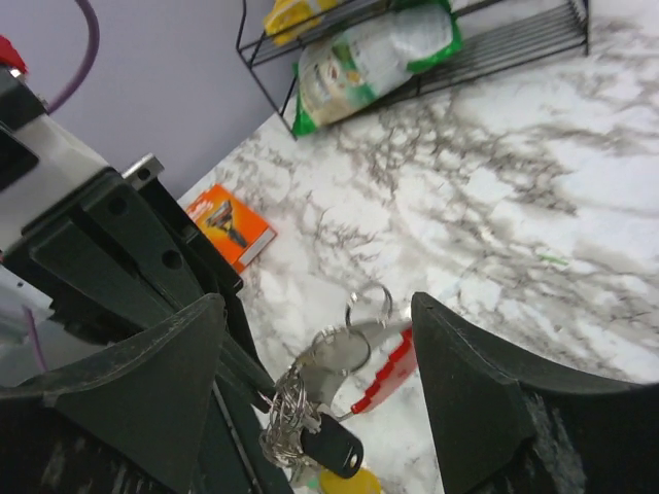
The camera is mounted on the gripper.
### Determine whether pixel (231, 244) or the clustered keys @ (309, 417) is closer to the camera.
The clustered keys @ (309, 417)

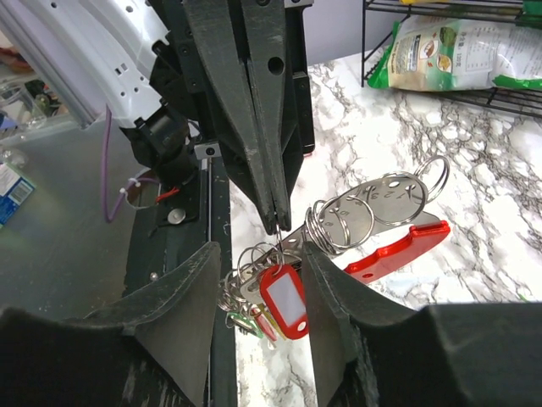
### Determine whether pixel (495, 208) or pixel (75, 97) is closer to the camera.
Pixel (495, 208)

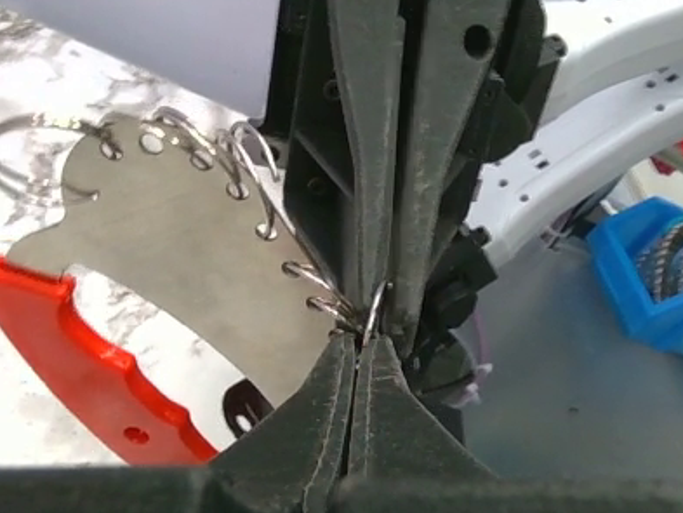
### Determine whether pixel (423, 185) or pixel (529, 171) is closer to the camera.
Pixel (423, 185)

